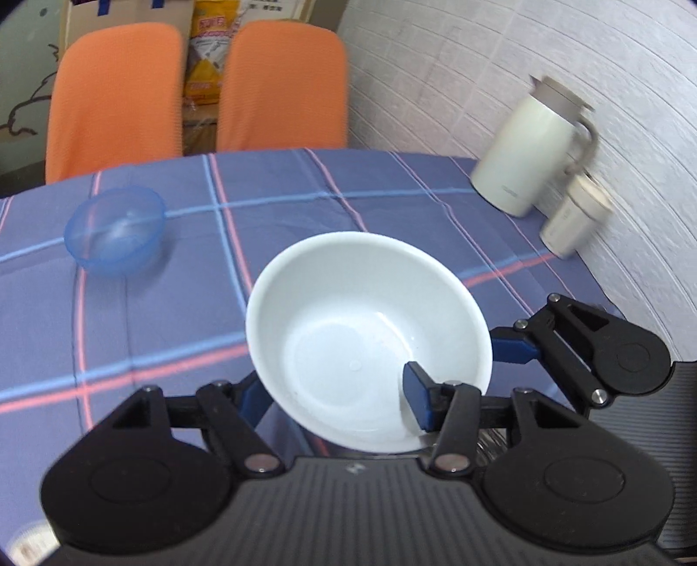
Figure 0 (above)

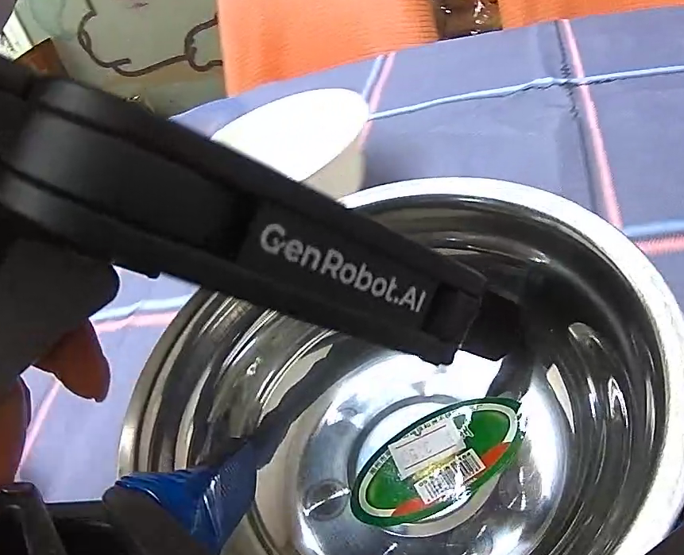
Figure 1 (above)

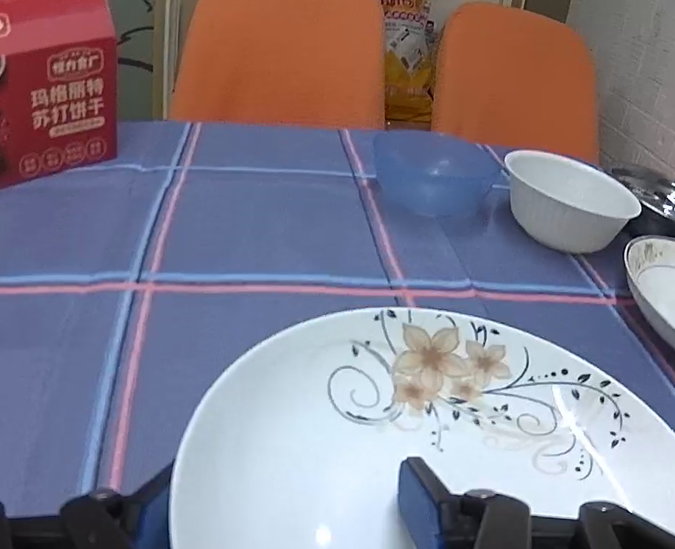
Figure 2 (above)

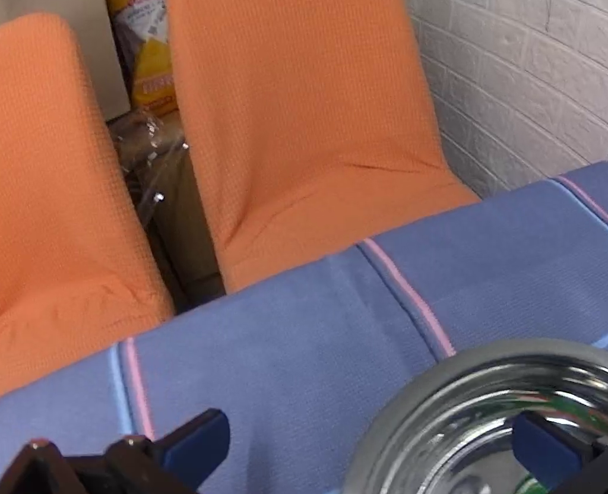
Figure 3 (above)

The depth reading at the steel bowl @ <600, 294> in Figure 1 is 12.7 cm.
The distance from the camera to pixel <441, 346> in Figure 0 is 15.3 cm.
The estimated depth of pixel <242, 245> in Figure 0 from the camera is 29.8 cm.
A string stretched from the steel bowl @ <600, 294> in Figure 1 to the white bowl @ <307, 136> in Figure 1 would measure 27.5 cm.
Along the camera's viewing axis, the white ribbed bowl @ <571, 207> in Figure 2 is 35.9 cm out.
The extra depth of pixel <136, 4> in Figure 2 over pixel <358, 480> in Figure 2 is 110.8 cm.
